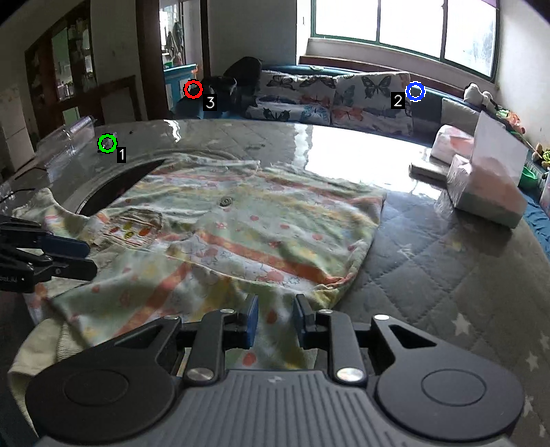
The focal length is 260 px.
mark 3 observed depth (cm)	138.2
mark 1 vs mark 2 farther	mark 2
